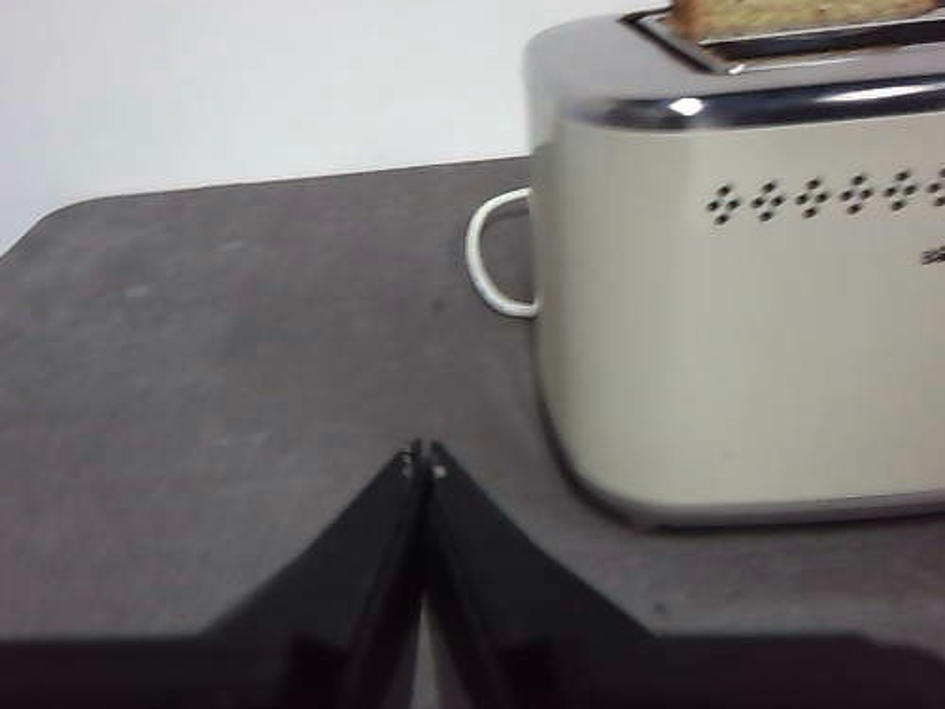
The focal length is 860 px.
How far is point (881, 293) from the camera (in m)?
0.28
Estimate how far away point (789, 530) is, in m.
0.34
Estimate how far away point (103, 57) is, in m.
0.73
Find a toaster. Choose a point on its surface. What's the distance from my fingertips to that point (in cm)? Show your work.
Where the fingertips would meet: pixel (421, 471), depth ≈ 13.3 cm
Toaster: pixel (787, 335), depth ≈ 28.9 cm
Ahead = object depth - fingertip depth = 28.9 - 13.3 = 15.6 cm
Right of the fingertips ≈ 12.3 cm
Down from the fingertips ≈ -1.4 cm
Distance = sqrt(ahead^2 + right^2 + down^2) = sqrt(15.6^2 + 12.3^2 + (-1.4)^2) = 19.9 cm
